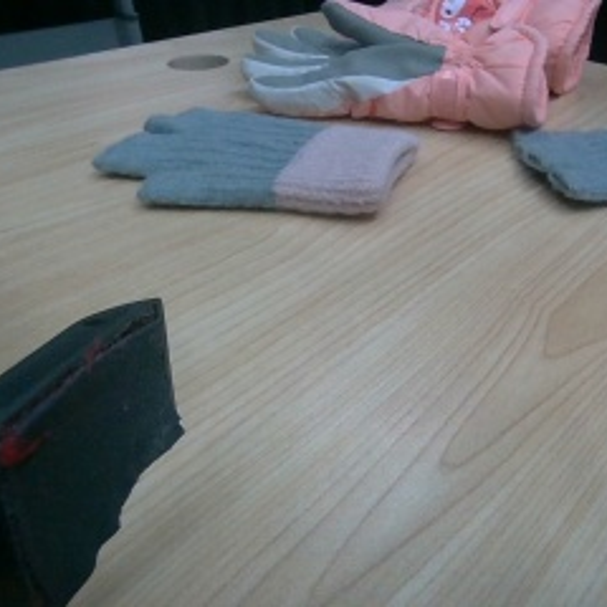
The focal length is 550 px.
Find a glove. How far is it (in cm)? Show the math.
Position in the image: (213, 158)
Edge pixels: (102, 153), (405, 169)
Size in pixels = sqrt((405 - 102)**2 + (169 - 153)**2) = 303 px
Real size ~ 15.8 cm
Depth = focal length * real size / size in pixels = 550 * 15.8 / 303 = 28.7 cm
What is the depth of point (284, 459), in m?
0.151
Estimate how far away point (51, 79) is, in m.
0.410
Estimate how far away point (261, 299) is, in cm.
20.7
